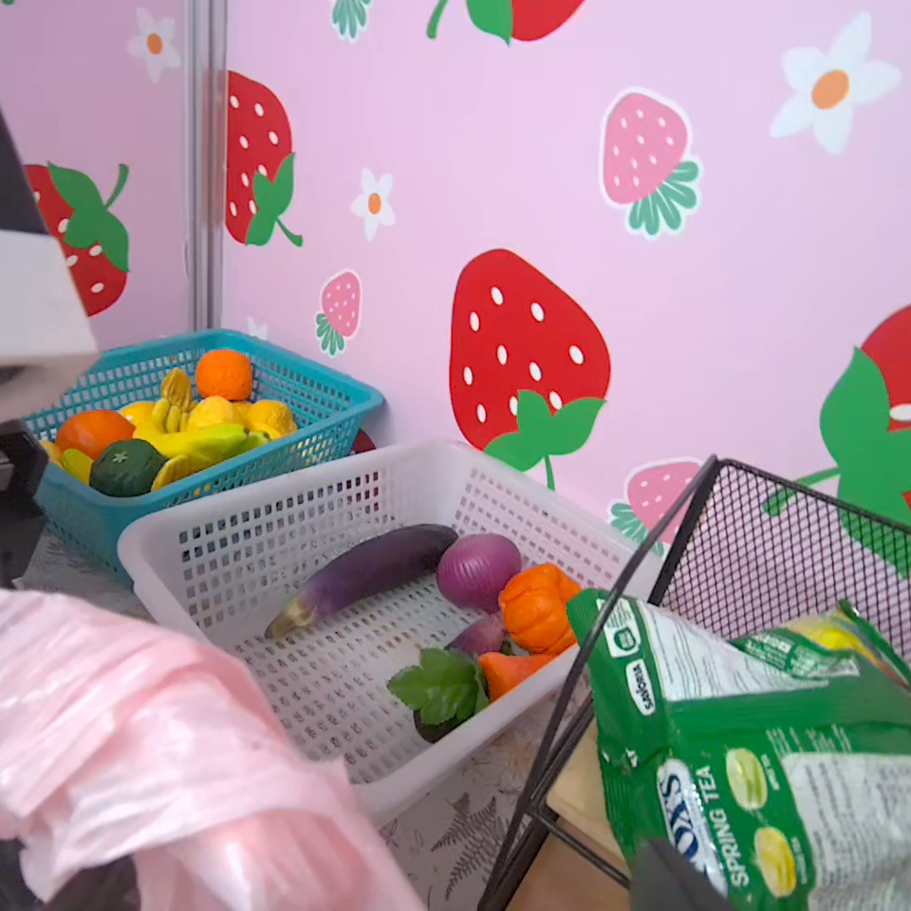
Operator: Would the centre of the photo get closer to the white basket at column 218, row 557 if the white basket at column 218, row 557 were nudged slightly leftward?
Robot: no
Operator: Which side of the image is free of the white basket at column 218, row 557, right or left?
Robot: right
